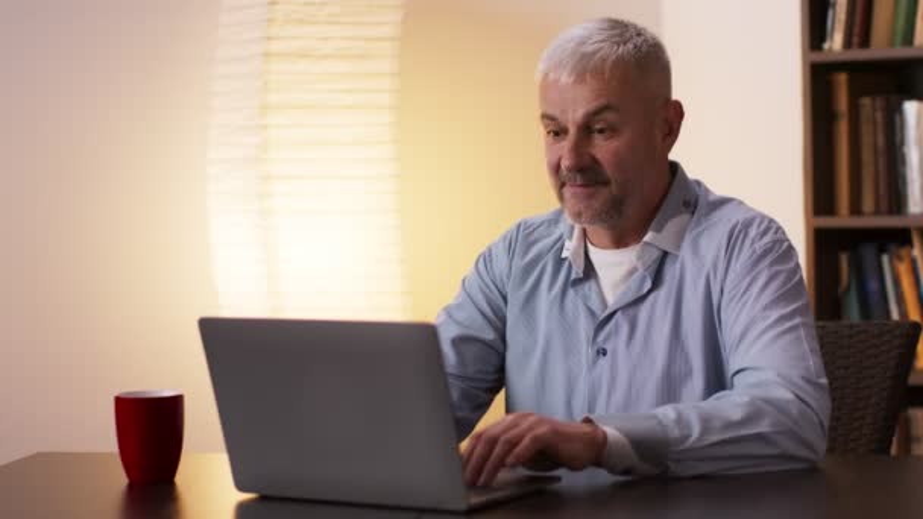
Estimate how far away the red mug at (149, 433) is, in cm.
156.3
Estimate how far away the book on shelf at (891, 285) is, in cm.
298.8
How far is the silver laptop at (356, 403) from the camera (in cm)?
134.3
